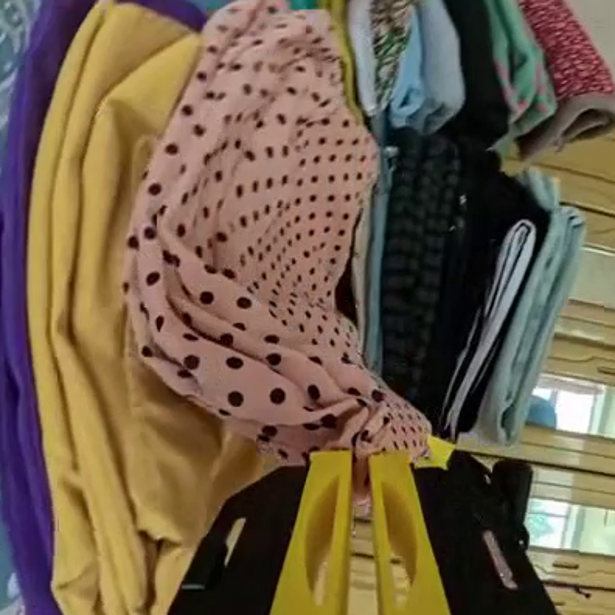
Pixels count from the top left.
When point (59, 569) and point (379, 233) are compared by distance to the camera, the closer is point (59, 569).
The direct distance between point (395, 233) and point (59, 569) works out to 59.3 cm.
Point (365, 306) appears at a camera distance of 65.1 cm.
Relative to the camera, point (395, 233) sits at a depth of 66.1 cm.
The range from the camera to point (44, 406) is 21.1 cm.
From where the picture was taken, point (0, 603) is about 17.6 cm away.
From where the picture was taken, point (109, 138) is about 23.9 cm away.
